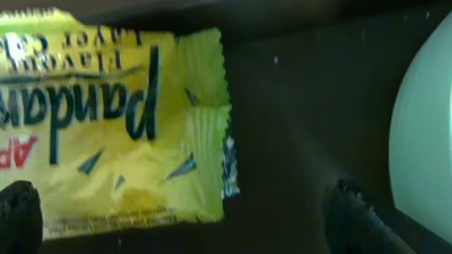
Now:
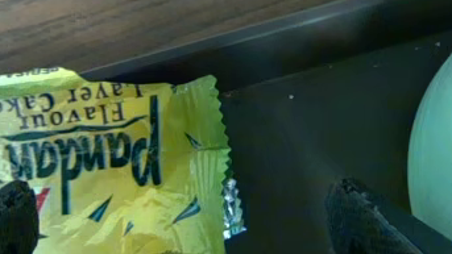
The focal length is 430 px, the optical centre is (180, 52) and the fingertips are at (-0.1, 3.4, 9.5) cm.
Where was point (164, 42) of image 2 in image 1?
out of view
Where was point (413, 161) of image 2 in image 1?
[396, 130]
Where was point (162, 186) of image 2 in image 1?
[156, 142]
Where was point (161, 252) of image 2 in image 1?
[153, 207]
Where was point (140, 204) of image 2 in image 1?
[133, 159]
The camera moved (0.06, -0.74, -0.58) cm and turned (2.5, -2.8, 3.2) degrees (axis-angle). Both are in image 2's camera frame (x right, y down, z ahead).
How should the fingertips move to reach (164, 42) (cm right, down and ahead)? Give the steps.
Same point in image 1: out of view, so can't triangulate
Estimated depth ≈ 13.4 cm
Right of the camera = (x − centre x) × depth ÷ focal length = (164 − 180) × 13.4 ÷ 430 = -0.5 cm
Down from the camera = (y − centre y) × depth ÷ focal length = (42 − 52) × 13.4 ÷ 430 = -0.3 cm
From the fingertips = (right, down, depth) − fingertips = (-0.5, -0.3, 13.4) − (-0.1, 3.4, 9.5) = (-0.4, -3.7, 3.9) cm
Is that point where the fingertips would close? no
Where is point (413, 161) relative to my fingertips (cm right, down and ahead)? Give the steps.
Same point in image 1: (396, 130)
Lens distortion: small
Corrected for the turn = (396, 130) rotated by (-2.5, 2.8, -3.2) degrees = (430, 139)
Parallax in y = 139 − 161 = -22 px
Pixels from centre = 139 − 52 = 87 px
Depth = (focal length × move down − pixels from centre × move ahead) ÷ parallax = (430 × (-0.74) − 87 × (-0.58)) ÷ (-22) = (-318.2 − (-50.46)) ÷ (-22) = -267.74 ÷ (-22) = 12.2 cm
Right of the camera = (x − centre x) × depth ÷ focal length = (413 − 180) × 12.2 ÷ 430 = 6.6 cm
Down from the camera = (y − centre y) × depth ÷ focal length = (161 − 52) × 12.2 ÷ 430 = 3.1 cm
From the fingertips = (right, down, depth) − fingertips = (6.6, 3.1, 12.2) − (-0.1, 3.4, 9.5) = (6.7, -0.3, 2.7) cm
Is that point where the fingertips would close? no
